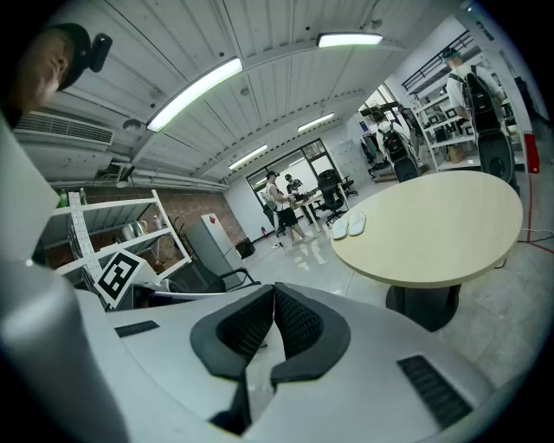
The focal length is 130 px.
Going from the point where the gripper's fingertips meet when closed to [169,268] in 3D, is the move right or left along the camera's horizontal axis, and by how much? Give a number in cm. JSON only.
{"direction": "left", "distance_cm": 111.6}

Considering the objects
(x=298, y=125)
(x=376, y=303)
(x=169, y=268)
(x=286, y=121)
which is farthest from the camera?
(x=298, y=125)

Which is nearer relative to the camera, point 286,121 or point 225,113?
point 225,113

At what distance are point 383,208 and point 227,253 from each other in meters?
2.444

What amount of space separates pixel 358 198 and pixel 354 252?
12.441 feet

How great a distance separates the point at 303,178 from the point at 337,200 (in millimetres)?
2500

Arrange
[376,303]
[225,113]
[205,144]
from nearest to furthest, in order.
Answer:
[376,303] → [225,113] → [205,144]

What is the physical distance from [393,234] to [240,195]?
492.0cm

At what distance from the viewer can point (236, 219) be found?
5079 mm

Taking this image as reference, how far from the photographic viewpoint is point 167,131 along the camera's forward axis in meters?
1.448

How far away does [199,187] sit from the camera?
10.770ft

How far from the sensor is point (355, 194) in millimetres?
4046

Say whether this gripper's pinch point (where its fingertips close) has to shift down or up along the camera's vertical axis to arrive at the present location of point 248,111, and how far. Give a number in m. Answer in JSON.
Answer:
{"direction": "up", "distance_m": 2.130}

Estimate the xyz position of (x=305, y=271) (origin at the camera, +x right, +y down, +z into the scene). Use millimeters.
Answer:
(475, 777, 1827)

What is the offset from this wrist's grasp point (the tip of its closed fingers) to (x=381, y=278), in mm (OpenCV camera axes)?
(322, 122, 195)

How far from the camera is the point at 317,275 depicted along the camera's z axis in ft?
5.244

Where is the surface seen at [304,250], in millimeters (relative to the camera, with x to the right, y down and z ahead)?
(594, 623, 2482)

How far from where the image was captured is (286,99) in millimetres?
2205

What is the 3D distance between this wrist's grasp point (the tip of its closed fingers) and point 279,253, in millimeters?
2989

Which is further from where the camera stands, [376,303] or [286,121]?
[286,121]

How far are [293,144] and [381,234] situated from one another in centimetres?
513.1

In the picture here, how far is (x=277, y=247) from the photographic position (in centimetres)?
337.9

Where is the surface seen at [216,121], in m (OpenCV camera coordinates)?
(-1.021, -1.745, 1.933)

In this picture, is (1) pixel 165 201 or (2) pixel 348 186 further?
(2) pixel 348 186

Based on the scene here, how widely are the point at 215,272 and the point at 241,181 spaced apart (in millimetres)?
3539

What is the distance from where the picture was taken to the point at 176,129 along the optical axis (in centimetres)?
153.7

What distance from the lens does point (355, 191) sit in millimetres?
4013
